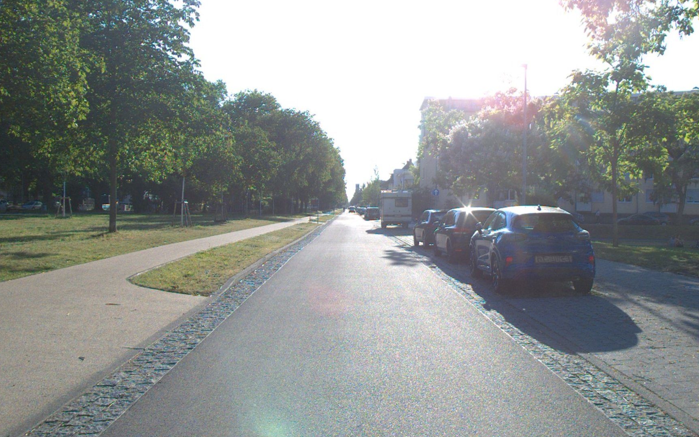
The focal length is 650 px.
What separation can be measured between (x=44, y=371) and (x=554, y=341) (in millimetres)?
5539

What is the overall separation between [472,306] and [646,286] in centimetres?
396

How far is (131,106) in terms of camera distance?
924 inches

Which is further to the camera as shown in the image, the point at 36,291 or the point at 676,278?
the point at 676,278

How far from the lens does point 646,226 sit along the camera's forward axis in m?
56.4

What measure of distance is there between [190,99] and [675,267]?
54.2 ft

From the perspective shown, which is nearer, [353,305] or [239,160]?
[353,305]

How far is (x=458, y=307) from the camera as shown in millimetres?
10111

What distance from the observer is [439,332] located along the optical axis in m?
8.27

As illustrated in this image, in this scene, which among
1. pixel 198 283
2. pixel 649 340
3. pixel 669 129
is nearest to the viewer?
pixel 649 340

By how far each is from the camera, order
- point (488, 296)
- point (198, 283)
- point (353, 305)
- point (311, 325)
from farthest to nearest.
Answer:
point (198, 283) > point (488, 296) > point (353, 305) > point (311, 325)

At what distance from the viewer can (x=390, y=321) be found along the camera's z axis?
8.71 meters

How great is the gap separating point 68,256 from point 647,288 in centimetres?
1284

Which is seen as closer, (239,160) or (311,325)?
(311,325)

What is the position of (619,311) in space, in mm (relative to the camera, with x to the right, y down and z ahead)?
(3996, 1312, 9552)

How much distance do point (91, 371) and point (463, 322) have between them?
4.70 m

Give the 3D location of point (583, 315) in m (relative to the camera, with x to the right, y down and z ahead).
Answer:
(3.40, 1.34, 9.40)

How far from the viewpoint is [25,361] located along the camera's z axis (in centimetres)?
646

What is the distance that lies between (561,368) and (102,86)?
18.6 meters

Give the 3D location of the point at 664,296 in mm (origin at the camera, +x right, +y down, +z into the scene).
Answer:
(5208, 1236, 10658)

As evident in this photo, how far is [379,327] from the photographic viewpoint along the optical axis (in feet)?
27.3

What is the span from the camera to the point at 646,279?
13041mm

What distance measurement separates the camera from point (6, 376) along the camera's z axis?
5.97 m
